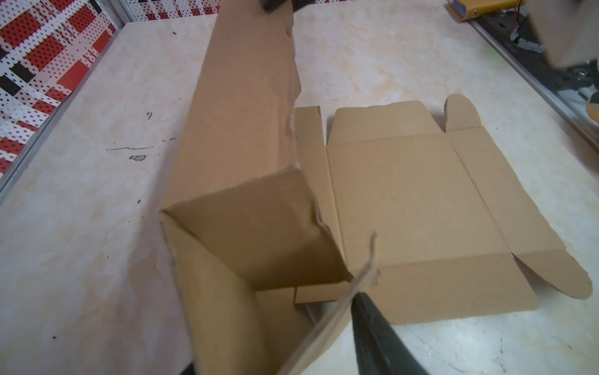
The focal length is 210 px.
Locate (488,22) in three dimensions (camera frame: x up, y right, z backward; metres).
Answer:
(0.273, 0.332, -0.380)

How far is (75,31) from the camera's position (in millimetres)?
406

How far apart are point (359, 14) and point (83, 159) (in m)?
0.527

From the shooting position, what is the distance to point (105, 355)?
0.171 meters

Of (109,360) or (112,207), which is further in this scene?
(112,207)

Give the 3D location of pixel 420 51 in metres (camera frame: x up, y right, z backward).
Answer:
(0.214, 0.200, -0.362)

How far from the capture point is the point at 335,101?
1.010ft

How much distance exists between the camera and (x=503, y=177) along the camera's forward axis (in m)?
0.233

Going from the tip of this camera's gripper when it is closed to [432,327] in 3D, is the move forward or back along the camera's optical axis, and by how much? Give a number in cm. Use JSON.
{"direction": "forward", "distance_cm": 7.6}

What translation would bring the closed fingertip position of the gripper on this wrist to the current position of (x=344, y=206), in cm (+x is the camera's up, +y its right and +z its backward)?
(2.9, 4.5, -13.6)

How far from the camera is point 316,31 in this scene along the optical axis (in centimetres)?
40.9

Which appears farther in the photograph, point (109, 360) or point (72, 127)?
point (72, 127)

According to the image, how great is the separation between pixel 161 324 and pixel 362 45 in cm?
45.9

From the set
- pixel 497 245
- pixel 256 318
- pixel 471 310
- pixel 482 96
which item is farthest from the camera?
pixel 482 96

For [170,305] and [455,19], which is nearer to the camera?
[170,305]

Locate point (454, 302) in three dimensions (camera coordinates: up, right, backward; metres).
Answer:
(-0.093, 0.128, -0.179)

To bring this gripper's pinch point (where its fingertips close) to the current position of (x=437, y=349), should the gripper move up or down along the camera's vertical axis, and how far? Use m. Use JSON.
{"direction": "down", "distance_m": 0.068}

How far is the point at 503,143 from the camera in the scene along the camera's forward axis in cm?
25.7

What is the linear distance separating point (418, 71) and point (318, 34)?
0.196m

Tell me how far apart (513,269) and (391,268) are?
106mm

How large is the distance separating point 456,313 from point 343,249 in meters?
0.098

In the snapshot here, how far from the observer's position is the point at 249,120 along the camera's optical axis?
2.77 inches

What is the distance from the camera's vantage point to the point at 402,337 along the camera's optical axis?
16.8cm

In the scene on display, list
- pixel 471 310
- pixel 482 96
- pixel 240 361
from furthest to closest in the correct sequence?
pixel 482 96 → pixel 471 310 → pixel 240 361

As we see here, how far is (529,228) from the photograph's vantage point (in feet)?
0.674

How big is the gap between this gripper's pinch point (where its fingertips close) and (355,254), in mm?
123

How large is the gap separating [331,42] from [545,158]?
0.347 m
